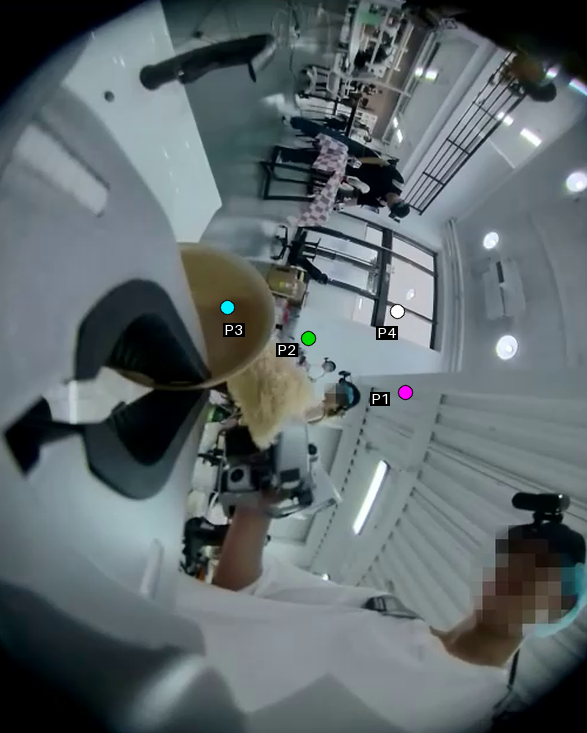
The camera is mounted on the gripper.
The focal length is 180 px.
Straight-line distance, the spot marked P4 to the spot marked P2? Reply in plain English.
distance from the spot marked P4 to the spot marked P2 is roughly 2.65 metres
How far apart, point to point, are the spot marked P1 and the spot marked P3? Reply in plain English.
The spot marked P1 and the spot marked P3 are 3.02 metres apart.
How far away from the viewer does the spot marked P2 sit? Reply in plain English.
The z-distance from the camera to the spot marked P2 is 3.75 metres.
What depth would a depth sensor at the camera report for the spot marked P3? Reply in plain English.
The spot marked P3 lies at roughly 0.13 metres from the camera.
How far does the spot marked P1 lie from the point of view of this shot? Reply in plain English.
The scene depth at the spot marked P1 is 2.49 metres.
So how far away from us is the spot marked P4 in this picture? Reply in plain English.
In camera coordinates, the spot marked P4 has a depth of 4.23 metres.
